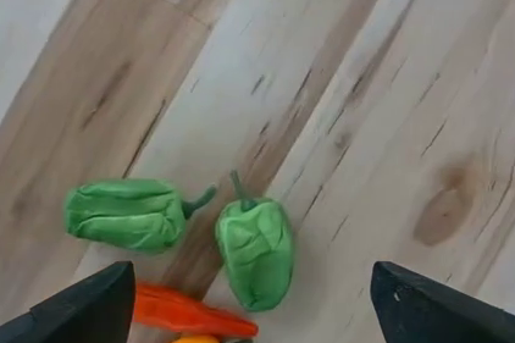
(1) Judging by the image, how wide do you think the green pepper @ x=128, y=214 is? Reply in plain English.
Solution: Approximately 0.021 metres.
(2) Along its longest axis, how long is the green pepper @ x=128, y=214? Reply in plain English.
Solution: Around 0.037 metres long.
